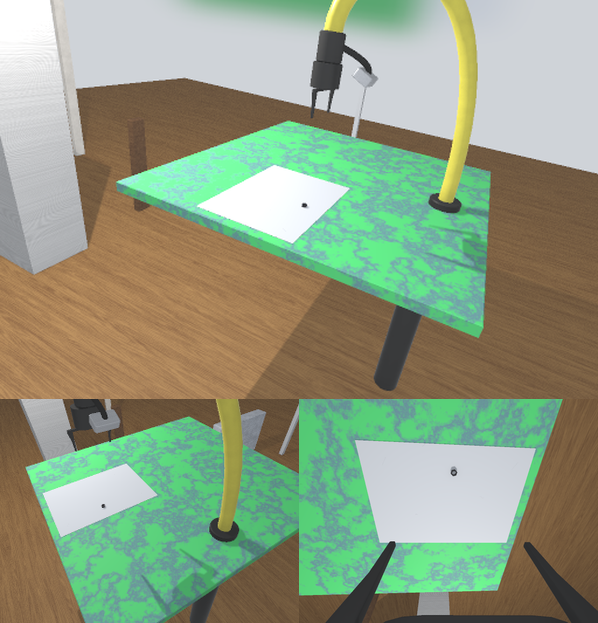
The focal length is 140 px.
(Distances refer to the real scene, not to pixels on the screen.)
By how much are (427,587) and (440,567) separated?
116mm

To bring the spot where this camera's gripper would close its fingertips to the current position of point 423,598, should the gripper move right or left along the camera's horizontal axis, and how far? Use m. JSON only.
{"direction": "left", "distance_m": 0.231}

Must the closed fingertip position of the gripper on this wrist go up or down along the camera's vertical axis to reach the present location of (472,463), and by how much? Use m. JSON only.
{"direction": "up", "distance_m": 0.133}

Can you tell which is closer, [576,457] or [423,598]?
[576,457]

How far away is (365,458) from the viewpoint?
11.87 inches

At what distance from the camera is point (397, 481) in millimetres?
328

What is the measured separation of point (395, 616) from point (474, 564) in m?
2.197

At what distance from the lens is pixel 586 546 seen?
1.535 m

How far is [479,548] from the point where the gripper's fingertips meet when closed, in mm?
350

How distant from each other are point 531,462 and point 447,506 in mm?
217

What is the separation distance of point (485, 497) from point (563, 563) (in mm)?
1910

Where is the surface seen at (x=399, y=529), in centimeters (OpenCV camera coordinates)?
(-13.4, 5.1, 39.3)

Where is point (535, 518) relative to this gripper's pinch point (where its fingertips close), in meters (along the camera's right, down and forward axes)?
(0.797, 0.041, 1.210)

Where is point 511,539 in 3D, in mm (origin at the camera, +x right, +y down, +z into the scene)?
(192, 87, 433)

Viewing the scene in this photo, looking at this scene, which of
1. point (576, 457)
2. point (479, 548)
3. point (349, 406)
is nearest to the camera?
point (349, 406)

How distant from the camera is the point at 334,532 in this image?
1.268 ft

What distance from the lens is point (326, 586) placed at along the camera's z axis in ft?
1.616

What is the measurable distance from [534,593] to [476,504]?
2.217 m

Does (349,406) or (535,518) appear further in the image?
(535,518)

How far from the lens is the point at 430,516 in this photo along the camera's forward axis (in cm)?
37.8

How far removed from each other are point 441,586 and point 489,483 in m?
0.408

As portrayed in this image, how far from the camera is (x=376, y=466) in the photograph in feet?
1.017

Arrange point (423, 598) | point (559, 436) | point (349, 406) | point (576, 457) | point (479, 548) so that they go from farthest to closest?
point (423, 598) → point (576, 457) → point (559, 436) → point (479, 548) → point (349, 406)

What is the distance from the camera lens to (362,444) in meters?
0.288

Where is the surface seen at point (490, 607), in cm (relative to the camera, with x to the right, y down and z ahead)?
(59.4, 137.1, 203.5)

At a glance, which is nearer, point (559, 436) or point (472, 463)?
point (472, 463)

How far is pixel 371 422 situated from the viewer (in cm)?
27.2
